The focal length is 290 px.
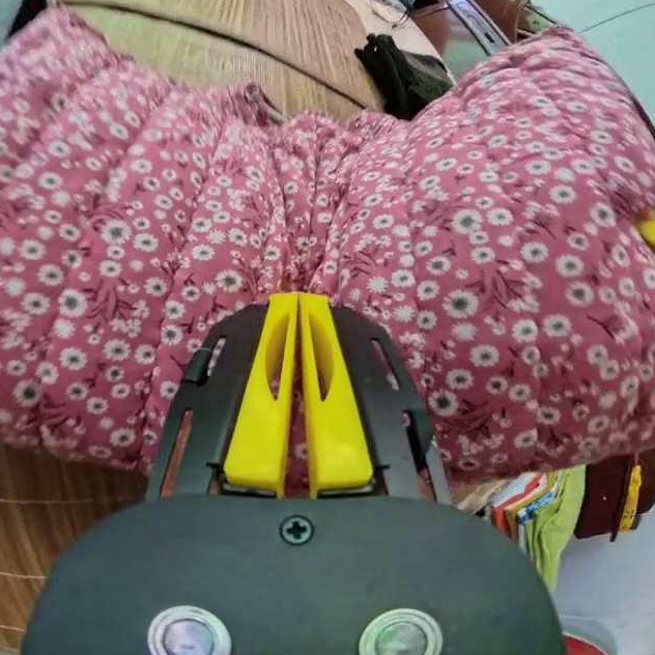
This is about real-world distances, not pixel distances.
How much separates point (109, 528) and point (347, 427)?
61mm

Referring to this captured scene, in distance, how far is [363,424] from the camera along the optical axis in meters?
0.077

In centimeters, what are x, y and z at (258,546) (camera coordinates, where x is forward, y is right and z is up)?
(4.5, -1.2, -4.1)

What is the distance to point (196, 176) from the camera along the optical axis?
0.142 metres

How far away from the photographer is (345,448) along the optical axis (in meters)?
0.071

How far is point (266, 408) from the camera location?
77mm

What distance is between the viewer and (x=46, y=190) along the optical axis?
0.079 meters

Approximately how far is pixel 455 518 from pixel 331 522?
0.086 feet

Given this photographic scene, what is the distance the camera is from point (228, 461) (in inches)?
2.51

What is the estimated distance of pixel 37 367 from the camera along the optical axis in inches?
3.11

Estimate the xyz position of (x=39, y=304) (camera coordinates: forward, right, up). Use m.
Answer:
(0.080, -0.114, 0.007)

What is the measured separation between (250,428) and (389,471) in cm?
3.6

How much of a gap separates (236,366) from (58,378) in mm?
81

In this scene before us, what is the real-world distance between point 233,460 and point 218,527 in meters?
0.019

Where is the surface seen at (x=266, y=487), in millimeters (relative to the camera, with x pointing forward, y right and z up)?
(62, -13, -38)

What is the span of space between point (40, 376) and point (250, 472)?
97 mm

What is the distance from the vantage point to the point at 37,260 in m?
0.078

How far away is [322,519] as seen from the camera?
0.051 m
